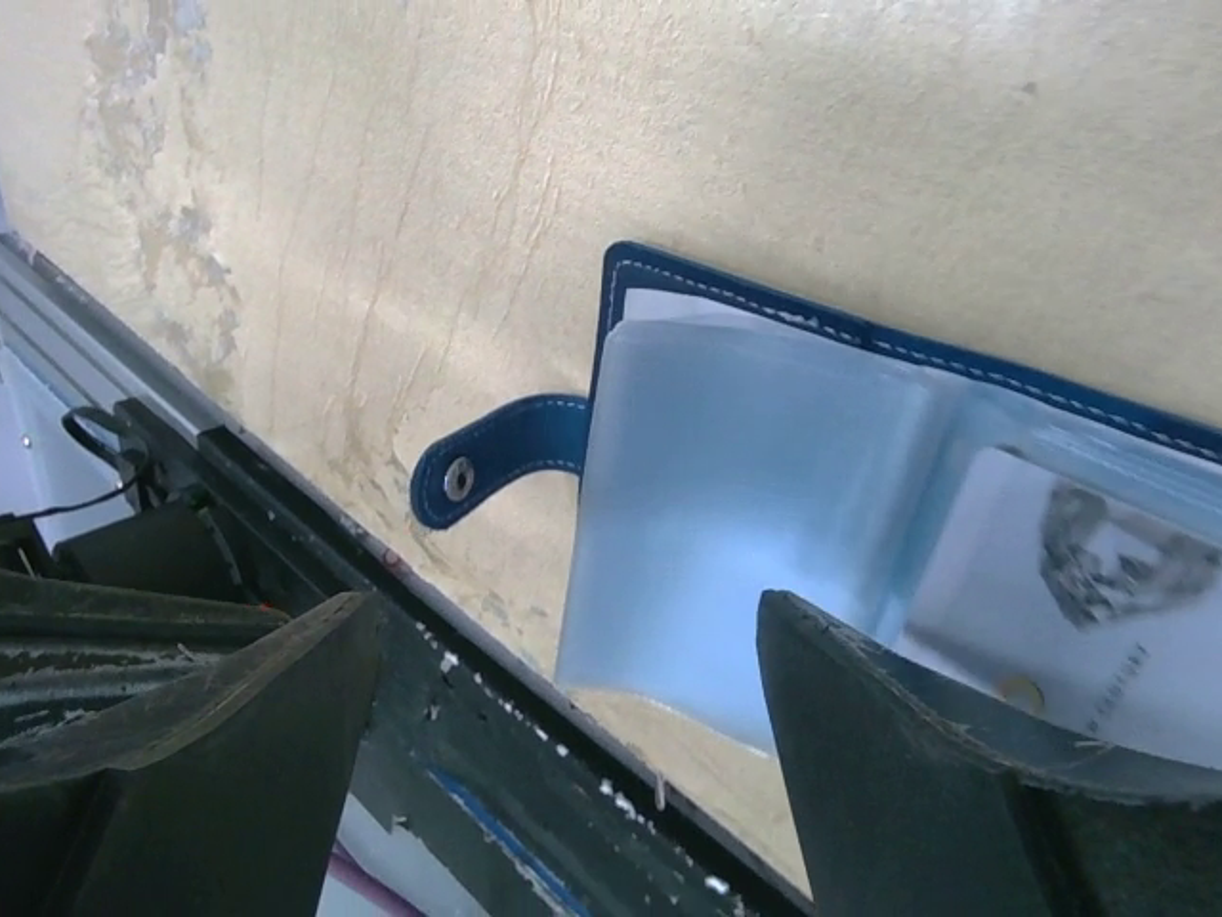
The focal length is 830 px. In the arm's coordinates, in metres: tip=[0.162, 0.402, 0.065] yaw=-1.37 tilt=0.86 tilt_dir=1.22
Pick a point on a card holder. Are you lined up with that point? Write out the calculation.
Card holder: at (778, 486)
Spot straight below the gripper: (687, 545)
Error right in the picture ≈ 0.016 m
Error up in the picture ≈ 0.017 m
Picture right, in the arm's axes = (cos(yaw), sin(yaw)) = (cos(-1.37), sin(-1.37)) = (0.199, -0.980)
Picture up, in the arm's axes = (-sin(yaw), cos(yaw)) = (0.980, 0.199)
Move = error right × picture right + error up × picture up = 0.016 × (0.199, -0.980) + 0.017 × (0.980, 0.199) = (0.020, -0.012) m
Target = tip + move = (0.162, 0.402) + (0.020, -0.012) = (0.182, 0.390) m
Distance to move = √(0.020² + (-0.012)²) = 0.023 m
Lined up (within 0.02 m)? 0.023 ≥ 0.02, so no
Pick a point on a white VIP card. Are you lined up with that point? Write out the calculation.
White VIP card: at (1087, 612)
Spot straight below the gripper: (687, 545)
Error right in the picture ≈ 0.071 m
Error up in the picture ≈ 0.011 m (measured in the arm's xy plane; from this camera angle, the point appears below the landing spot)
Picture right, in the arm's axes = (cos(yaw), sin(yaw)) = (cos(-1.37), sin(-1.37)) = (0.199, -0.980)
Picture up, in the arm's axes = (-sin(yaw), cos(yaw)) = (0.980, 0.199)
Move = error right × picture right + error up × picture up = 0.071 × (0.199, -0.980) + 0.011 × (0.980, 0.199) = (0.025, -0.067) m
Target = tip + move = (0.162, 0.402) + (0.025, -0.067) = (0.187, 0.335) m
Distance to move = √(0.025² + (-0.067)²) = 0.072 m
Lined up (within 0.02 m)? 0.072 ≥ 0.02, so no
